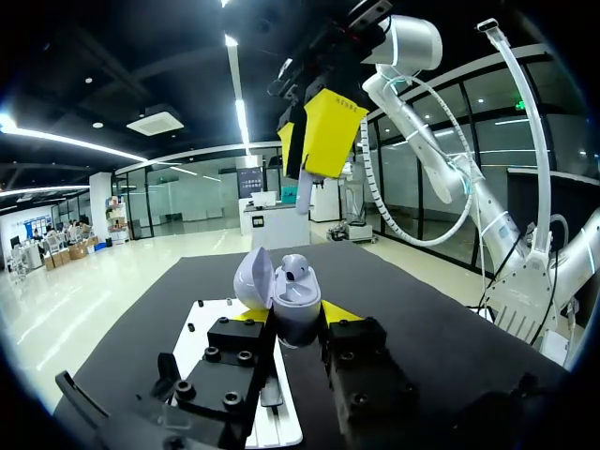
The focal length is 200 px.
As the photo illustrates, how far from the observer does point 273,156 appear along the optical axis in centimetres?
468.6

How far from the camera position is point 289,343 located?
103mm

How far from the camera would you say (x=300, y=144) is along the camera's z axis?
0.381ft

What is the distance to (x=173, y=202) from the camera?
4.39m

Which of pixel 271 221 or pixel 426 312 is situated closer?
pixel 426 312

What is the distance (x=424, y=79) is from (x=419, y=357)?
10.862ft

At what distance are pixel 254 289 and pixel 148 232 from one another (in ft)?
19.51

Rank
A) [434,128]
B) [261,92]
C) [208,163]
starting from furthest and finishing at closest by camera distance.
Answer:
[208,163] > [261,92] > [434,128]

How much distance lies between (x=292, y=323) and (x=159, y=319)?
13.63 inches

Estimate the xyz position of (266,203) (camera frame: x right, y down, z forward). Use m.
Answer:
(-0.480, -0.326, 2.577)

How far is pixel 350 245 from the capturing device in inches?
28.12

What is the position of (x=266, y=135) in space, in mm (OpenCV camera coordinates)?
(-883, -2267, 4387)

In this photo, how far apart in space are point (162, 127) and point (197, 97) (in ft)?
3.09

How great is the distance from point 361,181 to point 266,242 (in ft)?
6.29

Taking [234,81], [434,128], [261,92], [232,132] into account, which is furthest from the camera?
[232,132]

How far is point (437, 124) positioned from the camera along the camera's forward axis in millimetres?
2058

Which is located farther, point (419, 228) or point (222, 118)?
point (222, 118)

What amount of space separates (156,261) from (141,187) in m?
3.19

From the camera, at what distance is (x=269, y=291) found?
0.10 m

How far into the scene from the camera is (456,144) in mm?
1889

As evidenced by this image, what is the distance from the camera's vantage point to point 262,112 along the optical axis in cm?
322.1

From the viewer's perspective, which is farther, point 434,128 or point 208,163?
point 208,163

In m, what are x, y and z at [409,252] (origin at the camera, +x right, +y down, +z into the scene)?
(1.507, 0.343, 2.507)
